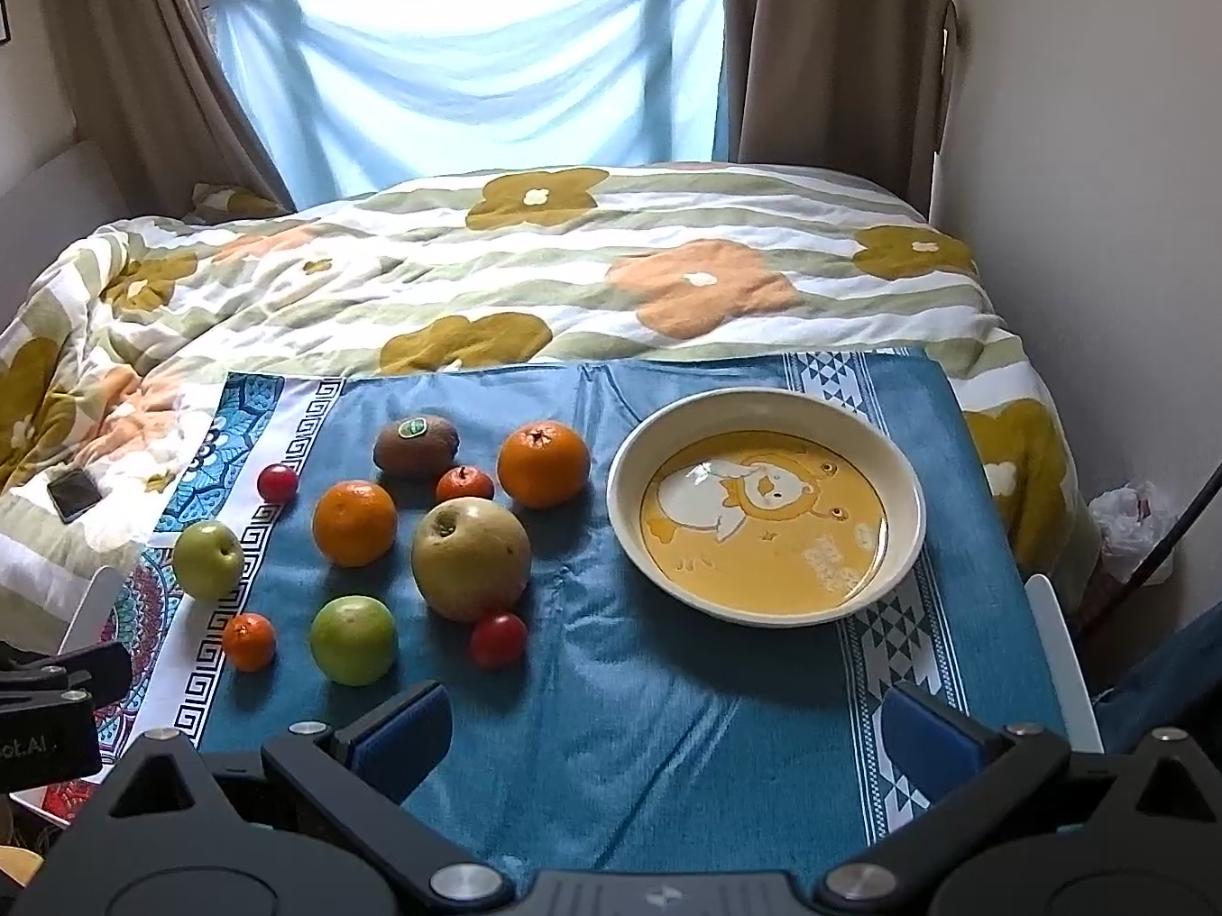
For my lab report, what is the width of the large yellowish apple at column 469, row 545? Tell me briefly. Just about 7.0cm.
What is the depth value of the large yellowish apple at column 469, row 545? Answer in a sentence. The camera is 36.7cm from the large yellowish apple at column 469, row 545.
Pick the nearer of the bowl and the flowered duvet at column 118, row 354. Answer in a sentence. I'd say the bowl.
